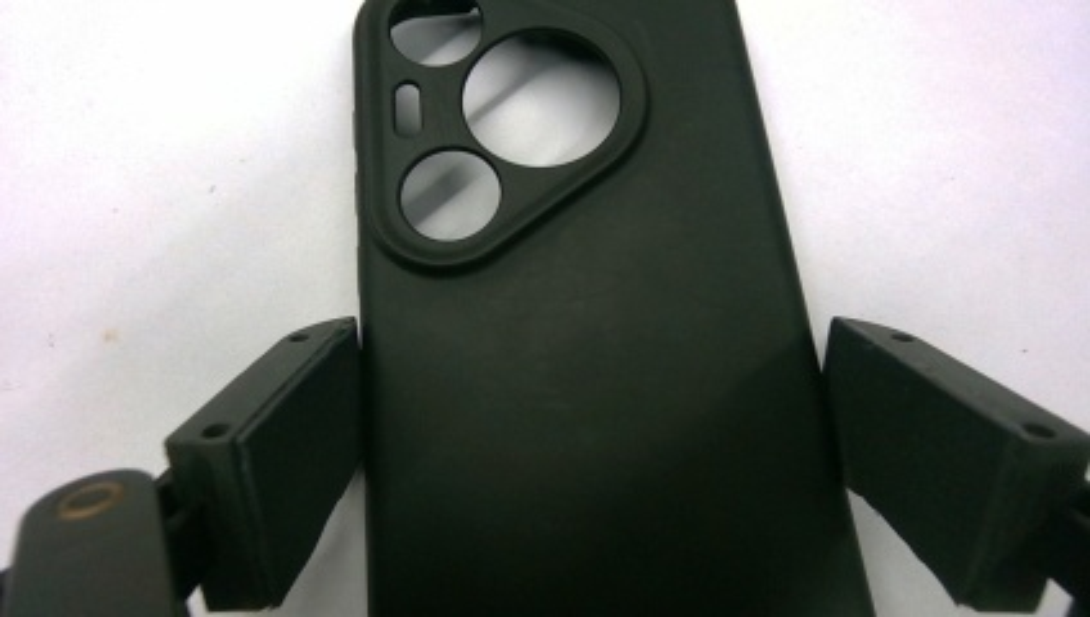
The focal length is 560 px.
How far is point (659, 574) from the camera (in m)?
0.079
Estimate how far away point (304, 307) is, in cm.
10.8
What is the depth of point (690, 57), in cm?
9.8
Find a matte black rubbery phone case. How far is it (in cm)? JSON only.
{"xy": [602, 476], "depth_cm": 8.2}
